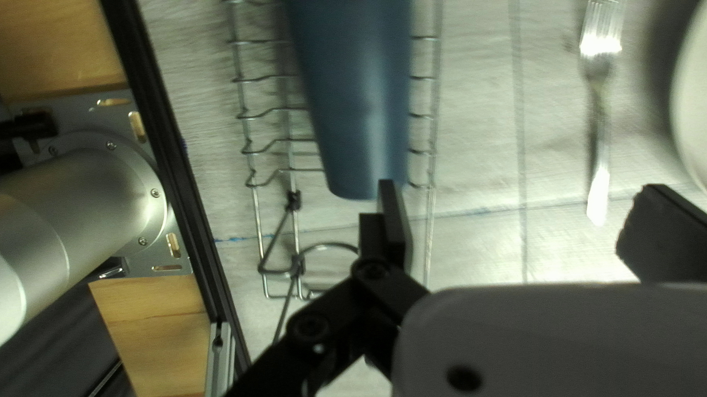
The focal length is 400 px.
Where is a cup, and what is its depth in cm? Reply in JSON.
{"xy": [357, 95], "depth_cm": 24.8}
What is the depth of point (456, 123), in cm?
33.5
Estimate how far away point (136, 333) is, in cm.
44.1
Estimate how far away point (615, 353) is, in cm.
6.8
